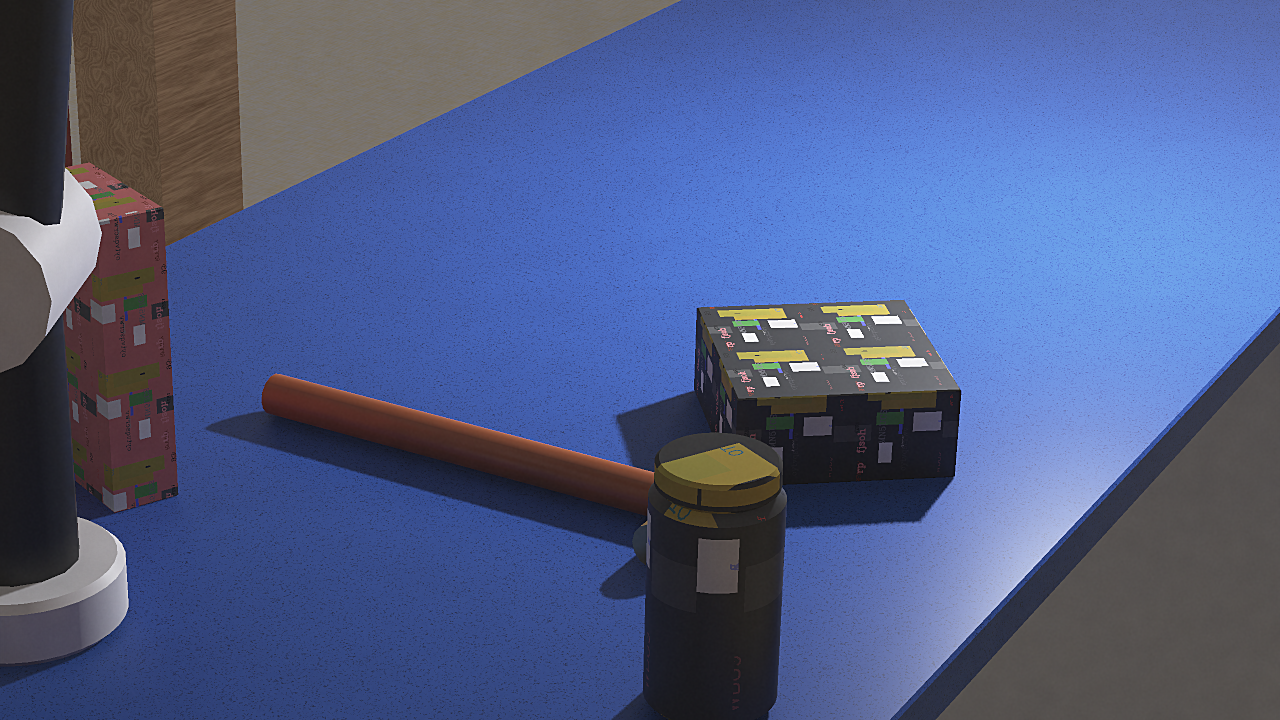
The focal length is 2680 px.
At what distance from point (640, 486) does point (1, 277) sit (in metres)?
0.396

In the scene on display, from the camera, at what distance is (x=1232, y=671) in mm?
2846

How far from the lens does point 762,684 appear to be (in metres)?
1.293

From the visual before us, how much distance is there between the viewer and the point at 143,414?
1483mm

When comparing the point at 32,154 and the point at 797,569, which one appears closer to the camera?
the point at 32,154

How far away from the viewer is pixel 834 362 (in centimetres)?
157.0

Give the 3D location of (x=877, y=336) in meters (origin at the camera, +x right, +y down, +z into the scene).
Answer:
(0.143, -0.014, 1.607)

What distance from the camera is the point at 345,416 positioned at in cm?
157.7

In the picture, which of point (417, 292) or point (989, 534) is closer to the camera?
point (989, 534)

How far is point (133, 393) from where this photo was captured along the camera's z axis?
1.475 metres

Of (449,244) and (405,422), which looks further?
(449,244)

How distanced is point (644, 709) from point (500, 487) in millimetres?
255

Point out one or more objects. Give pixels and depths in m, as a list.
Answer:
- hammer [464, 445]: 1.542 m
- box [830, 388]: 1.536 m

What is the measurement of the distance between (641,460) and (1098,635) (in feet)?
4.763

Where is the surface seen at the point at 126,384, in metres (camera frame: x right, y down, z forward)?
(-0.282, 0.013, 1.470)

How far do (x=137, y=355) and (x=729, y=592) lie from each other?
395mm

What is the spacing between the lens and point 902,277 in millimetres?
1847

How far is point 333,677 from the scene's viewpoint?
4.386ft
